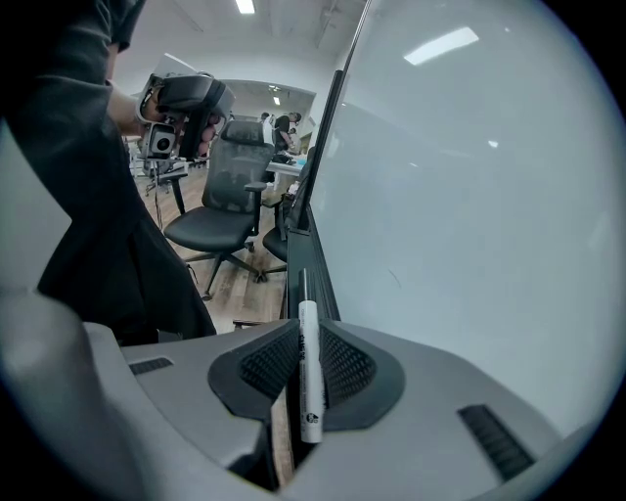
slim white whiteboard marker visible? Yes
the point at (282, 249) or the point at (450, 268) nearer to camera The point at (450, 268), by the look of it.
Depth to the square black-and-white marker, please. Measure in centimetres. This image doesn't seem to have a square black-and-white marker in it.
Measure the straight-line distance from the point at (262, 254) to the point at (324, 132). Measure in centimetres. Straight line: 122.5 centimetres.
